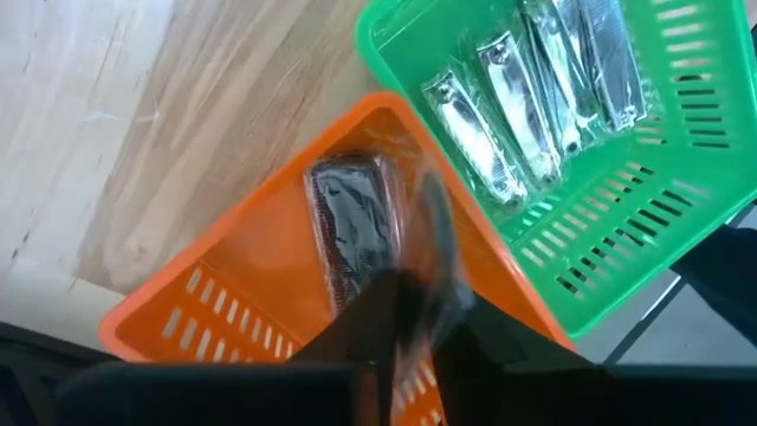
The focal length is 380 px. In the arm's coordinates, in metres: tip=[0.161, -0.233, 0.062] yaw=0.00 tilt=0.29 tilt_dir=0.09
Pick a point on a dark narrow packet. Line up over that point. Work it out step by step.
Dark narrow packet: at (353, 227)
Going straight down, the gripper lands at: (373, 229)
Error right in the image ≈ -0.007 m
Error up in the image ≈ 0.000 m
Image right, in the arm's axes = (cos(yaw), sin(yaw)) = (cos(0.00), sin(0.00)) = (1.000, 0.000)
Image up, in the arm's axes = (-sin(yaw), cos(yaw)) = (0.000, 1.000)
Move = error right × image right + error up × image up = -0.007 × (1.000, 0.000) + 0.000 × (0.000, 1.000) = (-0.007, 0.000) m
Goal = tip + move = (0.161, -0.233) + (-0.007, 0.000) = (0.154, -0.233) m
Length of the move = √((-0.007)² + 0.000²) = 0.007 m
Lined up before moving (within 0.02 m)? 0.007 < 0.02, so yes
